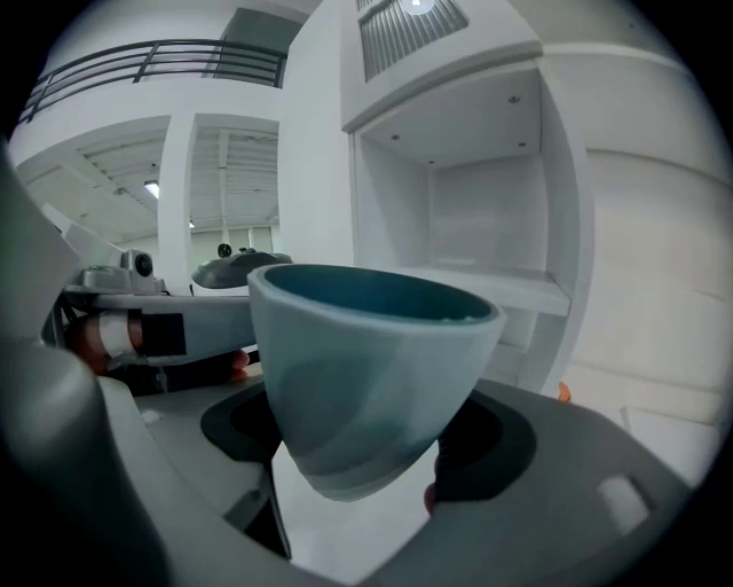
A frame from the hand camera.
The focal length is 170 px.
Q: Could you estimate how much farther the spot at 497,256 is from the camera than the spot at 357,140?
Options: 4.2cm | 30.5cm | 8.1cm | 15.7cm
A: 8.1cm
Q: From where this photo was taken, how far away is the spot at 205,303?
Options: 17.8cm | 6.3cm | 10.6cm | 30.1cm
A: 6.3cm
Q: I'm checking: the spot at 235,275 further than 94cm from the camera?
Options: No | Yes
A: No
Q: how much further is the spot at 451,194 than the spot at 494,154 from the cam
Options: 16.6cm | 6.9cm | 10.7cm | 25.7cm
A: 10.7cm
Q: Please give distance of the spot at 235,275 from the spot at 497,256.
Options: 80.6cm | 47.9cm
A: 80.6cm
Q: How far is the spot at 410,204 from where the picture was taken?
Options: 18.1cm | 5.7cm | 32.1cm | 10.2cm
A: 32.1cm
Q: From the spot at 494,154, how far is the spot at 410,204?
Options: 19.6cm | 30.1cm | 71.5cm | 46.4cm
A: 19.6cm
